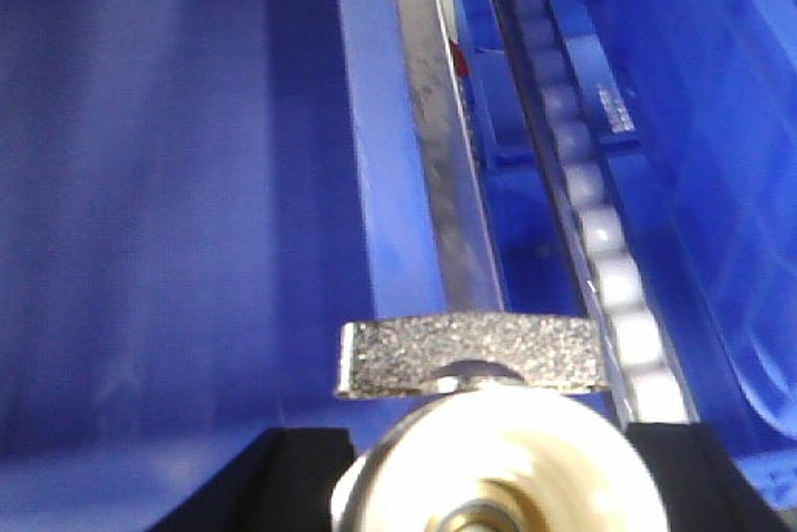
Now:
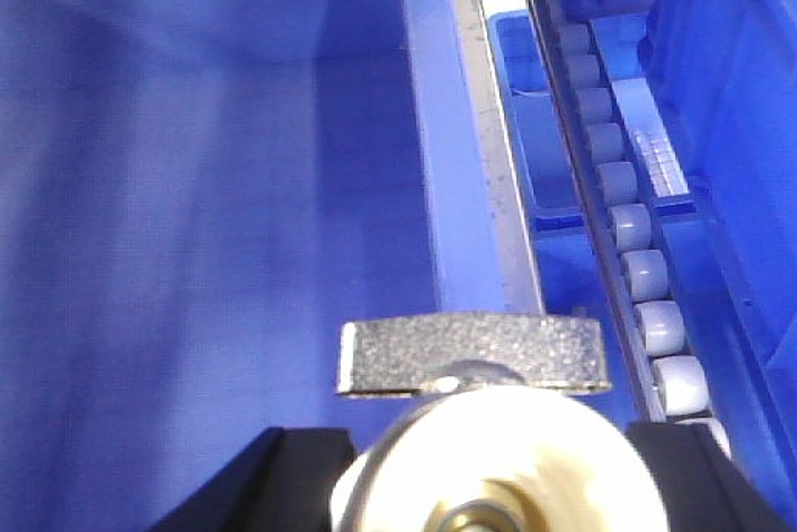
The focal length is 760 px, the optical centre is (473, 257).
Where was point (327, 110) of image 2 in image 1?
[276, 8]
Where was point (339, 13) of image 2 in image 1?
out of view
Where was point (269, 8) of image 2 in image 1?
out of view
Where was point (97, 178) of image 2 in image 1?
[64, 75]
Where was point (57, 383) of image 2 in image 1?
[33, 242]
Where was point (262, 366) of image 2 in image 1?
[221, 220]
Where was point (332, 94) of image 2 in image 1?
out of view
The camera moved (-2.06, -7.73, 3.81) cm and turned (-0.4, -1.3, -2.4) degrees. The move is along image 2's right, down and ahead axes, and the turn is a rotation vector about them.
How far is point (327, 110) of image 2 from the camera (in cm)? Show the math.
Match in image 1: (276, 8)
Lens distortion: small
Without the rotation = (276, 8) rotated by (0.4, 1.3, 2.4) degrees = (305, -4)
Shift in y = -4 - 110 = -114 px
Pixels from centre = -4 - 257 = -261 px
Depth = (focal length · move down - pixels from centre · move ahead) / shift = (760 · (-7.73) - (-261) · 3.81) / (-114) = (-5874.8 - (-994.41)) / (-114) = -4880.39 / (-114) = 42.8 cm
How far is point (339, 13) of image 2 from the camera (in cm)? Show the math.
Match in image 1: out of view, so can't triangulate
Estimated depth ≈ 44.9 cm
